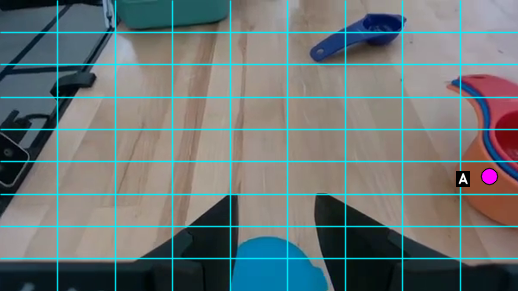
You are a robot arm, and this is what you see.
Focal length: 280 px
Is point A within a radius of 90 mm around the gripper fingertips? no
